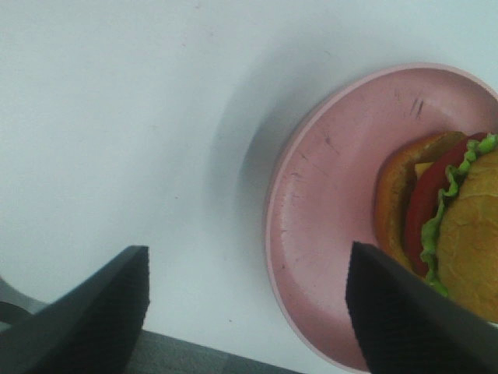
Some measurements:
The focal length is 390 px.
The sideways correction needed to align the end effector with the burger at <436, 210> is 11.0cm to the right.
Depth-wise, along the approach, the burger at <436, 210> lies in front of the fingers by 9.9cm.
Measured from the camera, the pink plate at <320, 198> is 26.5cm away.
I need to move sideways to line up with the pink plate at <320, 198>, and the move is 5.2cm to the right.
